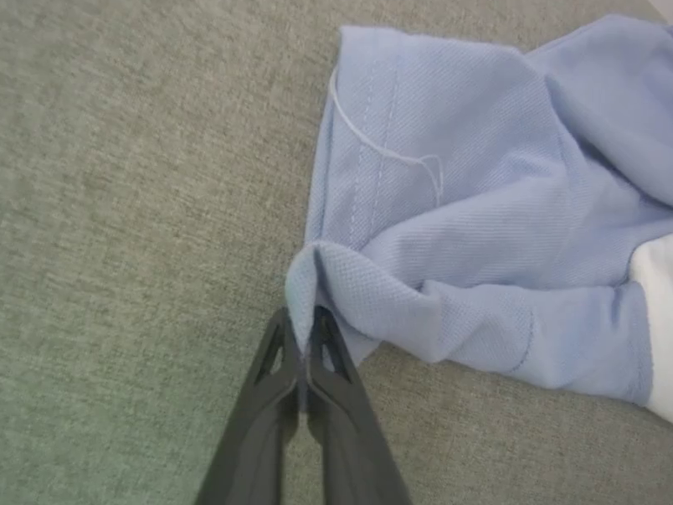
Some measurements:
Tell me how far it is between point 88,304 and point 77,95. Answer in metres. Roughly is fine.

0.05

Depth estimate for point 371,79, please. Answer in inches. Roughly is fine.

5

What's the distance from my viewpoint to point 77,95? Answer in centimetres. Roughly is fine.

10

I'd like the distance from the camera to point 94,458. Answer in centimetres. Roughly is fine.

10

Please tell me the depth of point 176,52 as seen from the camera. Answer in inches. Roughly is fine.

4

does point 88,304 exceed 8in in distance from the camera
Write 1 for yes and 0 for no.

0

